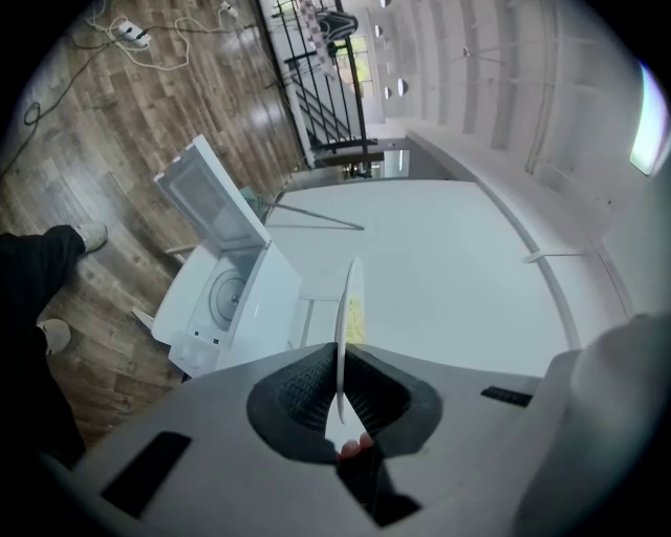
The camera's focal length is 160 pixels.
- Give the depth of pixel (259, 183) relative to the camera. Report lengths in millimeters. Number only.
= 1278
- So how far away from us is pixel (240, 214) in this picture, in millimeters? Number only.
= 368
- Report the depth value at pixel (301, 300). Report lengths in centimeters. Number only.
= 69.1
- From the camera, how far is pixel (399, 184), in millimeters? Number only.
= 1268
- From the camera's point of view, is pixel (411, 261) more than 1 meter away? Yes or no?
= no
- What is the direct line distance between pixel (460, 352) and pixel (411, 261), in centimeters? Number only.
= 47.4
